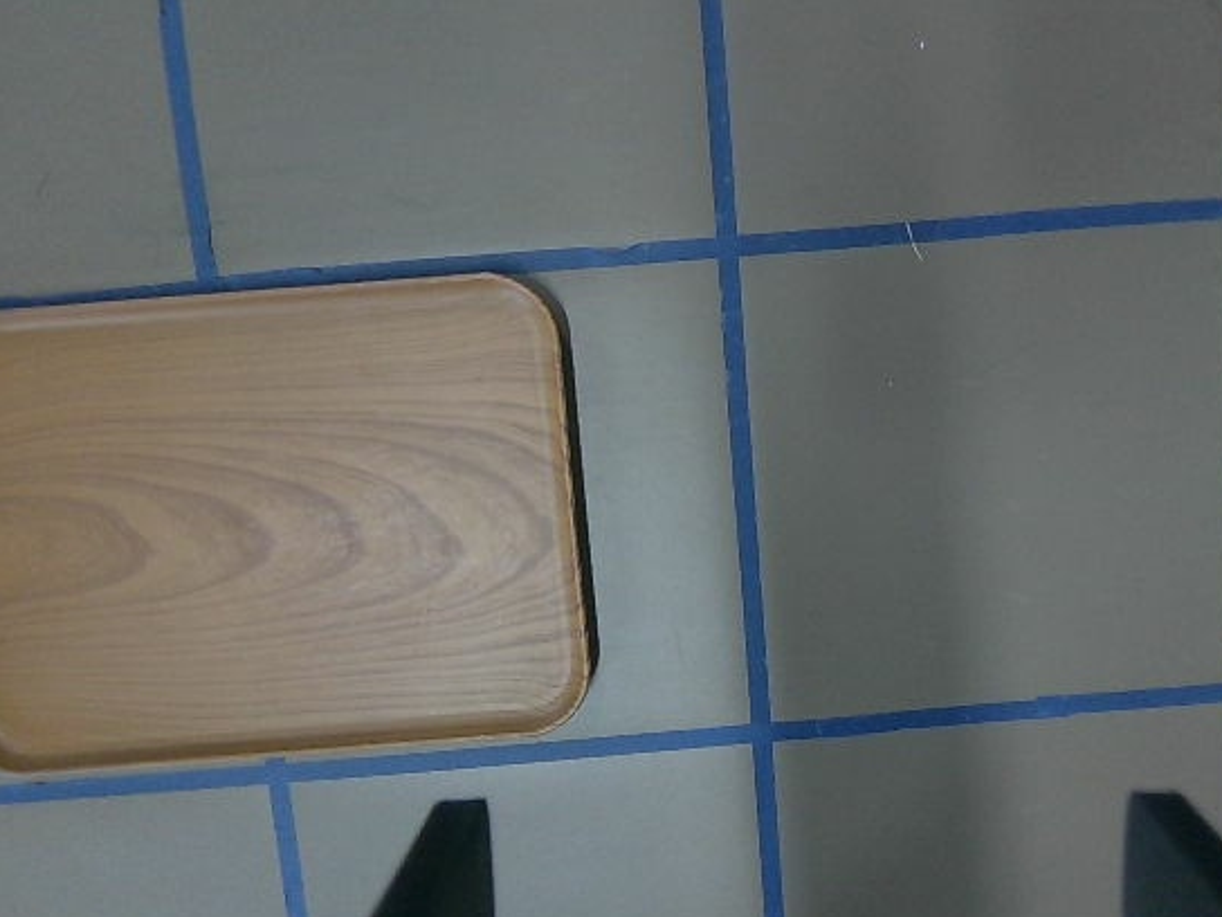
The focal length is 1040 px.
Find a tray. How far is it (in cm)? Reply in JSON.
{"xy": [288, 529], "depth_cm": 50.5}
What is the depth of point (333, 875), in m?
0.531
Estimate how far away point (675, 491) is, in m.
0.508
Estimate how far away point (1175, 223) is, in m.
0.497
